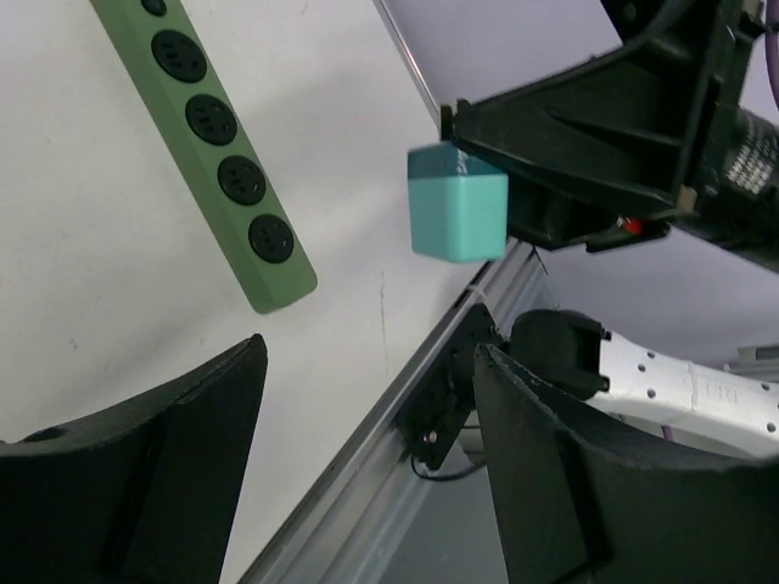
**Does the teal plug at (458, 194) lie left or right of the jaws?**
right

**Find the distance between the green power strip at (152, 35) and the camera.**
approx. 307 millimetres

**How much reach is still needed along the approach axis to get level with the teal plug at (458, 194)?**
approx. 58 millimetres

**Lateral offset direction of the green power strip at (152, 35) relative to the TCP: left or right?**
left

